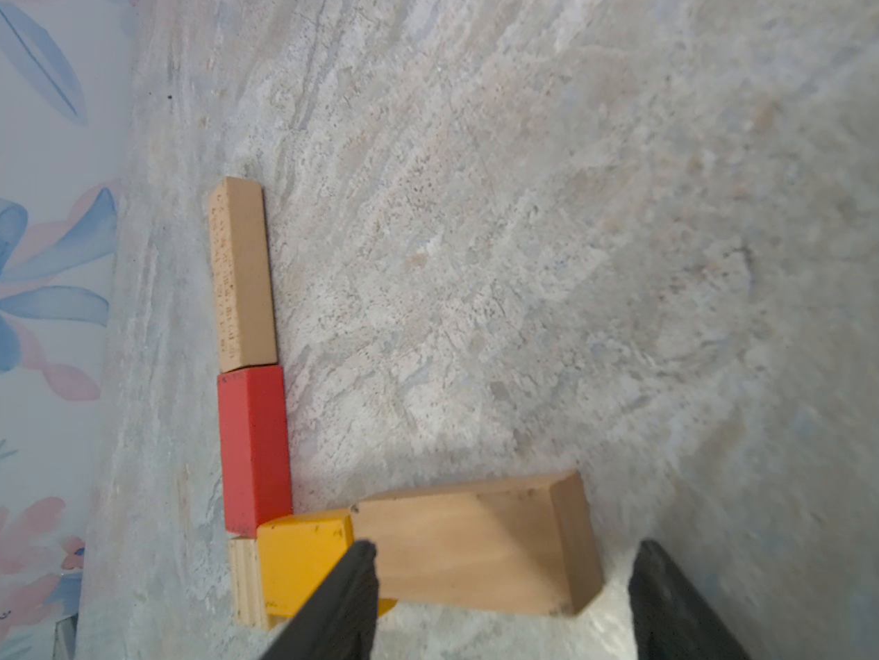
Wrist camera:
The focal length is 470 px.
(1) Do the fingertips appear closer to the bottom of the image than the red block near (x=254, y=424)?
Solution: Yep.
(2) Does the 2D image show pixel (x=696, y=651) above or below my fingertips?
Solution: Below.
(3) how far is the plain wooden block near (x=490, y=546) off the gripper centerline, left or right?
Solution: 0.5 cm to the left.
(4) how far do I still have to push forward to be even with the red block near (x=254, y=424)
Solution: 7.8 cm.
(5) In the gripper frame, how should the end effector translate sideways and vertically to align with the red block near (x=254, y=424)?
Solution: 9.9 cm to the left, then 3.3 cm down.
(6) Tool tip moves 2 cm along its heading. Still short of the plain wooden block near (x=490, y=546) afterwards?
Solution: Nope.
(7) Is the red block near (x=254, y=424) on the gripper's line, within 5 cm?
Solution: Nope.
